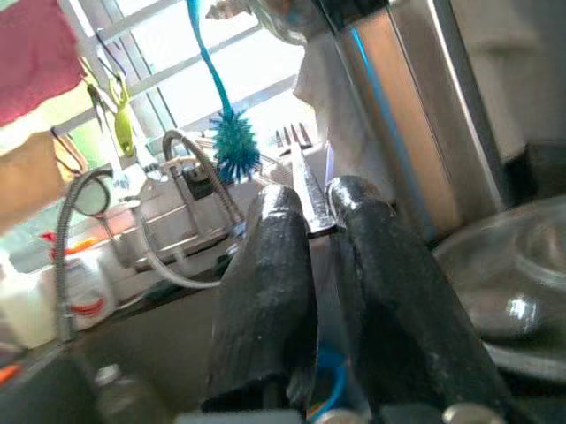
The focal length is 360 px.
deeper object, the spot at pixel (466,125) vs the spot at pixel (233,36)	spot at pixel (233,36)
sensor-to-spot at pixel (459,109) distance (cm)	31.6
the spot at pixel (34,355) z-depth (cm)	62.3
camera proximity the spot at pixel (24,148) vs the spot at pixel (394,159)	spot at pixel (394,159)
camera range to the spot at pixel (38,23) (cm)	59.2
Euclidean the spot at pixel (394,159)–the spot at pixel (38,23) (cm)	63.3
